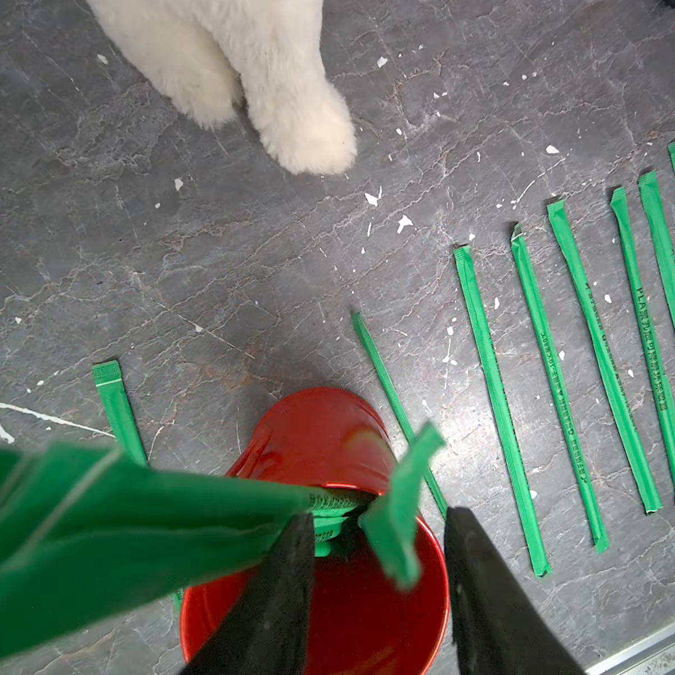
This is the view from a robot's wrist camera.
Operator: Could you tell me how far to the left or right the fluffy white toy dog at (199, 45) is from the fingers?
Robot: 8.4 cm to the left
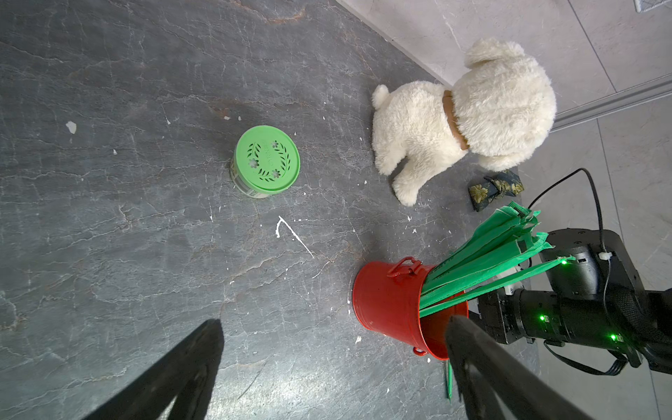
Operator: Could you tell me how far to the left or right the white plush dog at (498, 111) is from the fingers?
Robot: 19.4 cm to the right
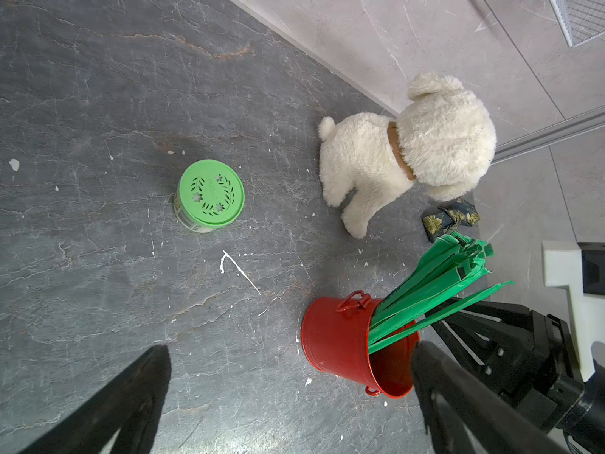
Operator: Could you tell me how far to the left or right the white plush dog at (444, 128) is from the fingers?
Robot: 18.1 cm to the right
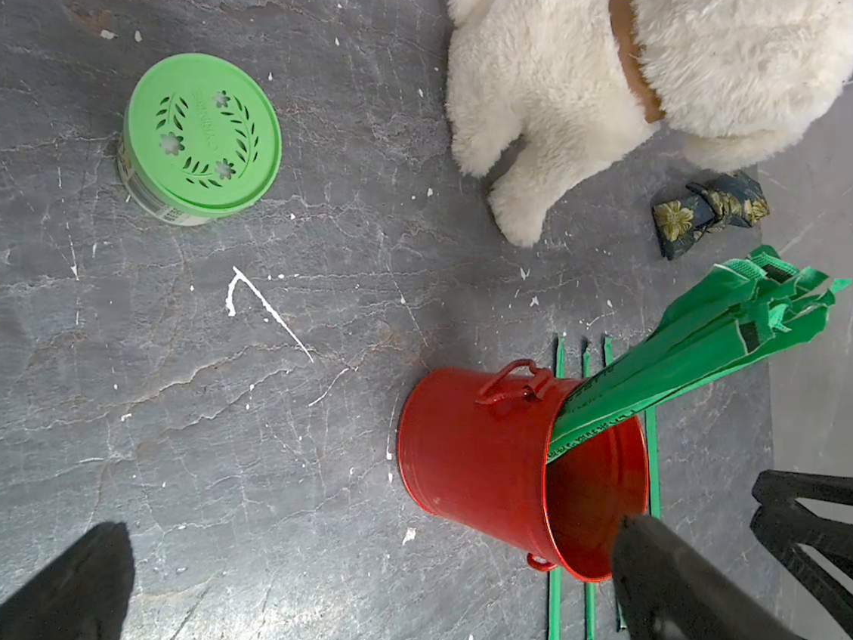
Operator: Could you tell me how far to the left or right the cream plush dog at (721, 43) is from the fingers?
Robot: 18.5 cm to the right
